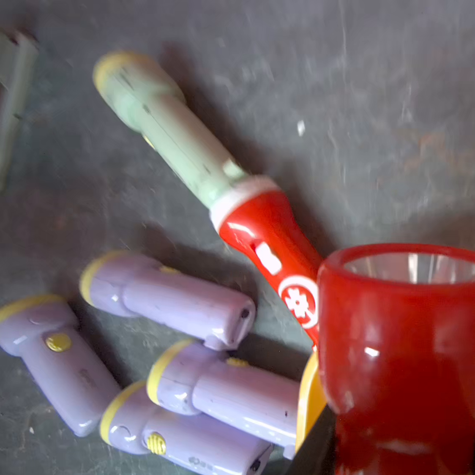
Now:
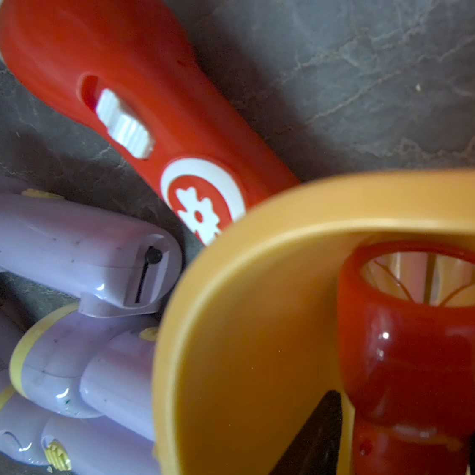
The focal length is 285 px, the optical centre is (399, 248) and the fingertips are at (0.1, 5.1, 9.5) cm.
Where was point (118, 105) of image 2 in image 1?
[269, 251]
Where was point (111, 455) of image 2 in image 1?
[200, 440]
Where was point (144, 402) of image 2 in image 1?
[239, 400]
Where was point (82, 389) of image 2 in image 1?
[193, 394]
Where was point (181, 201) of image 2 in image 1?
[289, 294]
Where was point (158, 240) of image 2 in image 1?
[248, 305]
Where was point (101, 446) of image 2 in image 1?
[192, 435]
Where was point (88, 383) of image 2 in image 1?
[199, 390]
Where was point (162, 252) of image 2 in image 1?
[249, 311]
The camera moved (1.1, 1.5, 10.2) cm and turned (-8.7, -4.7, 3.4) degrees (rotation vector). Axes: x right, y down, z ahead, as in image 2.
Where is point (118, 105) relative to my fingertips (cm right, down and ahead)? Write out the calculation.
Match in image 1: (269, 251)
Lens distortion: small
Without the rotation = (269, 251) rotated by (8.7, 4.7, -3.4) degrees = (295, 215)
Disparity in x = 295 - 118 = 177 px
Pixels from centre = 295 - 399 = -104 px
Depth = (focal length · move right - pixels from centre · move ahead) / disparity = (285 · 1.1 - (-104) · 10.2) / 177 = (313.5 - (-1060.8)) / 177 = 1374.3 / 177 = 7.8 cm
Right of the camera ≈ -7.8 cm
Down from the camera ≈ -3.6 cm
From the fingertips = (right, down, depth) - fingertips = (-7.8, -3.6, 7.8) - (0.1, 5.1, 9.5) = (-7.9, -8.7, -1.7) cm
Is that point where the fingertips would close? no
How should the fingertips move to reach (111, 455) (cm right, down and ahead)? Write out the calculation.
Match in image 1: (200, 440)
Lens distortion: small
Without the rotation = (200, 440) rotated by (8.7, 4.7, -3.4) degrees = (256, 384)
Disparity in x = 256 - 111 = 145 px
Pixels from centre = 256 - 399 = -143 px
Depth = (focal length · move right - pixels from centre · move ahead) / disparity = (285 · 1.1 - (-143) · 10.2) / 145 = (313.5 - (-1458.6)) / 145 = 1772.1 / 145 = 12.2 cm
Right of the camera ≈ -12.4 cm
Down from the camera ≈ 8.3 cm
From the fingertips = (right, down, depth) - fingertips = (-12.4, 8.3, 12.2) - (0.1, 5.1, 9.5) = (-12.5, 3.2, 2.7) cm
Is that point where the fingertips would close? no
